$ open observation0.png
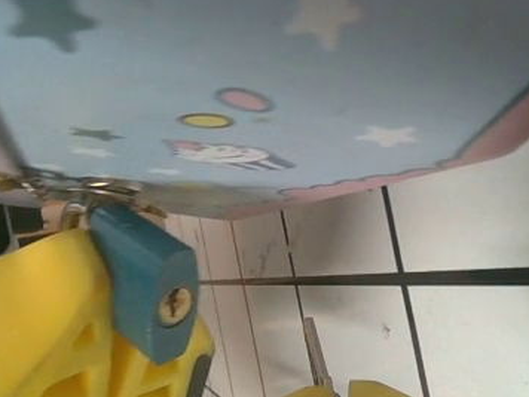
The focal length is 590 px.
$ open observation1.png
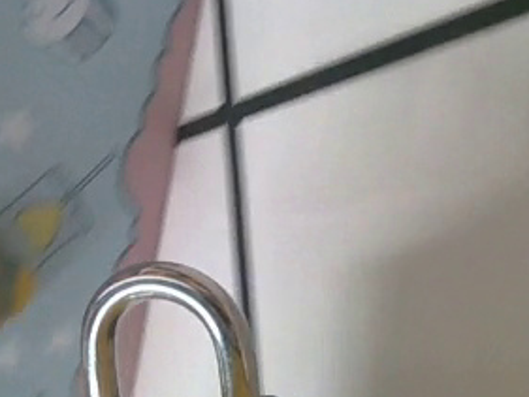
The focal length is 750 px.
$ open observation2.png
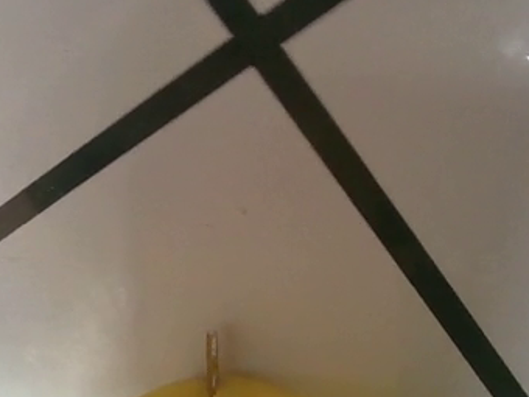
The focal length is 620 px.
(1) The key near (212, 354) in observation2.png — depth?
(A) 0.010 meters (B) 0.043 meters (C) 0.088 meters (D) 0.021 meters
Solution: (C) 0.088 meters
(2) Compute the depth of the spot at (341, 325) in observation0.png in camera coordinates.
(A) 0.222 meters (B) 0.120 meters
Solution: (A) 0.222 meters
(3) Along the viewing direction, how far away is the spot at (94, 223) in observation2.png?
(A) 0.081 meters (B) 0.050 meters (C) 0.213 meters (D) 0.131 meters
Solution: (A) 0.081 meters
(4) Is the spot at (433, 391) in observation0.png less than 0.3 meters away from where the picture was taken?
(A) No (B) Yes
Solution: (B) Yes
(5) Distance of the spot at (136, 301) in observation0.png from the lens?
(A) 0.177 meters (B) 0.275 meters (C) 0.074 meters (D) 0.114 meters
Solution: (D) 0.114 meters
